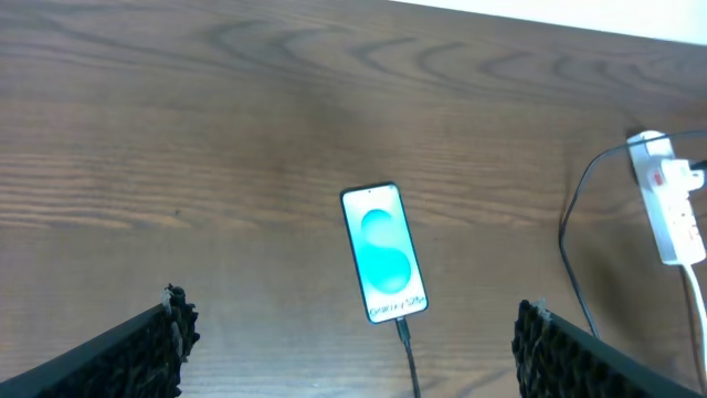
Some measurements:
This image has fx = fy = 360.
By how much should the gripper move forward to bring its tips level with the phone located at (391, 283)? (in centimetres) Tell me briefly.
26.2 cm ahead.
How much left-right adjustment before the fingers are lined up with the phone? (in centimetres) Tell me briefly.
I'd say 4.1 cm to the right.
